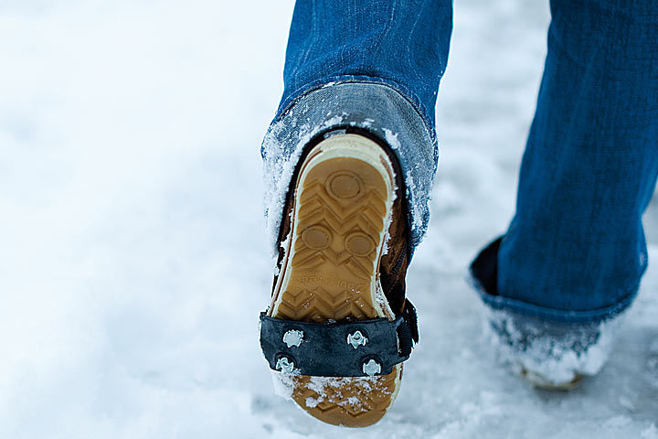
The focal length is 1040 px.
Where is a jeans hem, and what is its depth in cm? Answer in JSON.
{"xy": [555, 313], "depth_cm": 111.3}
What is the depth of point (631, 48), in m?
0.98
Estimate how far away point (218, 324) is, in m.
1.19
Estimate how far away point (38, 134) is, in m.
1.45
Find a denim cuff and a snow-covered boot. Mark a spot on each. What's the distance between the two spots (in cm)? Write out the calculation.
Denim cuff: at (345, 113), depth: about 80.9 cm
Snow-covered boot: at (343, 283), depth: about 84.9 cm
Offset across the image: about 13.2 cm
Depth offset = 84.9 - 80.9 = 4.0 cm
Straight-line distance = sqrt(offset across the image^2 + depth offset^2) = sqrt(13.2^2 + 4.0^2) = 13.8 cm
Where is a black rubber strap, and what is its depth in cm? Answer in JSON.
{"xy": [338, 345], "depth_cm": 87.0}
